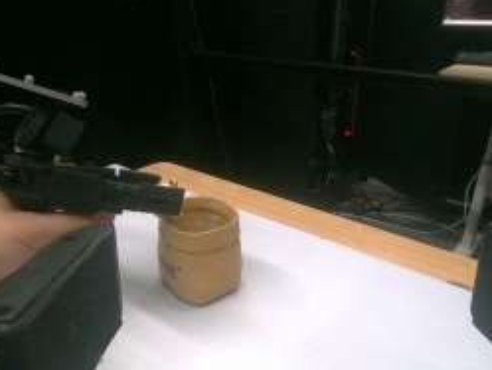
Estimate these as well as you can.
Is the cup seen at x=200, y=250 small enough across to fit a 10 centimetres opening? yes
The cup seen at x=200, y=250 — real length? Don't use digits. ten centimetres
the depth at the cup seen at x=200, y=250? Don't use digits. thirty-seven centimetres
